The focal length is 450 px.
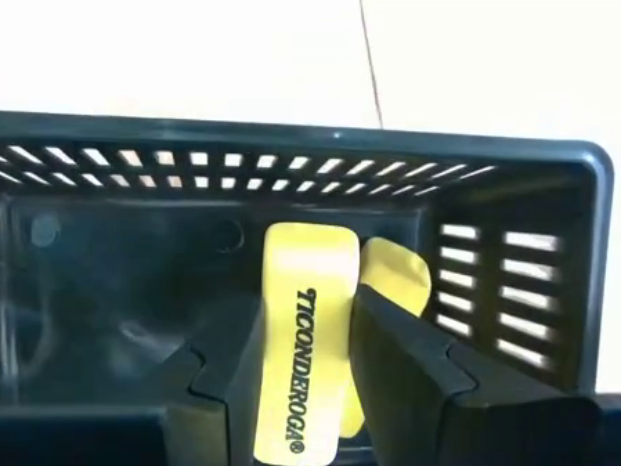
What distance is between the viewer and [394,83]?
0.472ft

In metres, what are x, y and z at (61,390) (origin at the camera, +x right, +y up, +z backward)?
(-0.076, -0.048, -0.130)

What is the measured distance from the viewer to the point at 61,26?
0.398 feet

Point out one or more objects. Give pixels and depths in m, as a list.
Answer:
- yellow block (298, 339): 0.100 m

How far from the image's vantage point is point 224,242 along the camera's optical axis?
0.14 m

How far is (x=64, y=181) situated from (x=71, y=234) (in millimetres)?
20

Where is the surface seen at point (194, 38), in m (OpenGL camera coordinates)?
(-0.034, 0.057, -0.129)

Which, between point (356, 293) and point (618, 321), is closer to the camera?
point (356, 293)

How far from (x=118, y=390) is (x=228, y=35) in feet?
0.37

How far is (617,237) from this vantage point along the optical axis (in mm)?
166

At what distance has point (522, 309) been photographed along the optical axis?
115mm

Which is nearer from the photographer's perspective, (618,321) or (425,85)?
(425,85)

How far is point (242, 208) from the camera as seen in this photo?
13.6 centimetres

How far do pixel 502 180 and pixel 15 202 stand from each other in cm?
12.9

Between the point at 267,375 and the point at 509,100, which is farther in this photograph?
the point at 509,100

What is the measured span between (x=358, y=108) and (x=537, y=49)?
0.06m

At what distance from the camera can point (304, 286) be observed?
9.7cm

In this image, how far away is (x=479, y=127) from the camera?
0.15 m
